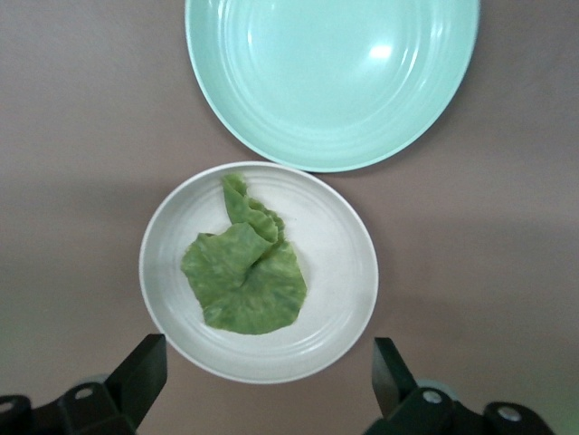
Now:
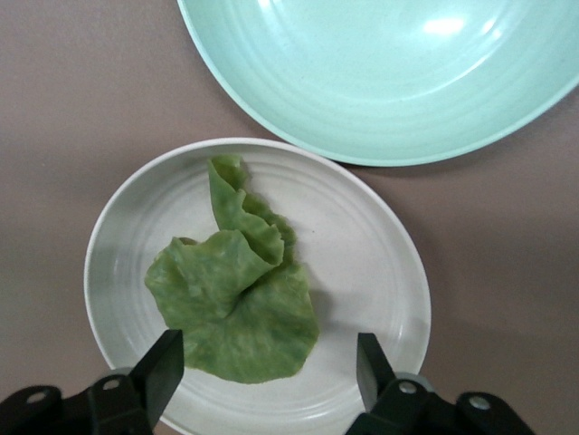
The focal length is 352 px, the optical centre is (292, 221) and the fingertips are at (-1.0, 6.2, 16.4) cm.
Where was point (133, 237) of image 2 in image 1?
[170, 237]
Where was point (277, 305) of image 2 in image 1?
[276, 271]
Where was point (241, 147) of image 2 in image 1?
[242, 167]
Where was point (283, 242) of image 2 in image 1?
[277, 227]
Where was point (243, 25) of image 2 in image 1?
[237, 89]
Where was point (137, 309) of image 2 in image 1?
[175, 289]
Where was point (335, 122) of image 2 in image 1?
[303, 146]
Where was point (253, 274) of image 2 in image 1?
[259, 250]
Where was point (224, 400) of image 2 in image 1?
[243, 349]
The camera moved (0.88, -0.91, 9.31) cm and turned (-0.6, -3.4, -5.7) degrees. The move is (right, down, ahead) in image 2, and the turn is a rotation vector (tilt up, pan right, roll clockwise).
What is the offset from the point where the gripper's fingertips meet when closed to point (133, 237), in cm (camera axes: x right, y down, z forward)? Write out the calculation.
Match in image 1: (170, 237)
Lens distortion: small
With the camera's turn undone = (170, 237) rotated by (0.6, 3.4, 5.7) degrees = (192, 222)
Disparity in x = 192 − 133 = 59 px
Pixels from centre = 192 − 292 = -100 px
Depth = (focal length × move right − pixels from centre × move ahead) ÷ disparity = (352 × 0.88 − (-100) × 9.31) ÷ 59 = (309.76 − (-931)) ÷ 59 = 1240.76 ÷ 59 = 21.0 cm
Right of the camera = (x − centre x) × depth ÷ focal length = (133 − 292) × 21.0 ÷ 352 = -9.5 cm
Down from the camera = (y − centre y) × depth ÷ focal length = (237 − 221) × 21.0 ÷ 352 = 1.0 cm
Offset = (right, down, depth) − fingertips = (-9.5, 1.0, 21.0) − (-1.0, 6.2, 16.4) = (-8.5, -5.2, 4.6) cm
Between the fingers? no
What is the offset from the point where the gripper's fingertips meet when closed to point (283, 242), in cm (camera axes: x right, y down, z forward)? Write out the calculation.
Match in image 1: (277, 227)
Lens distortion: small
With the camera's turn undone = (277, 227) rotated by (0.6, 3.4, 5.7) degrees = (298, 223)
Disparity in y = 223 − 242 = -19 px
Pixels from centre = 223 − 221 = 2 px
Depth = (focal length × move down − pixels from centre × move ahead) ÷ disparity = (352 × (-0.91) − 2 × 9.31) ÷ (-19) = (-320.32 − 18.62) ÷ (-19) = -338.94 ÷ (-19) = 17.8 cm
Right of the camera = (x − centre x) × depth ÷ focal length = (283 − 292) × 17.8 ÷ 352 = -0.5 cm
Down from the camera = (y − centre y) × depth ÷ focal length = (242 − 221) × 17.8 ÷ 352 = 1.1 cm
Offset = (right, down, depth) − fingertips = (-0.5, 1.1, 17.8) − (-1.0, 6.2, 16.4) = (0.5, -5.1, 1.4) cm
Between the fingers? no
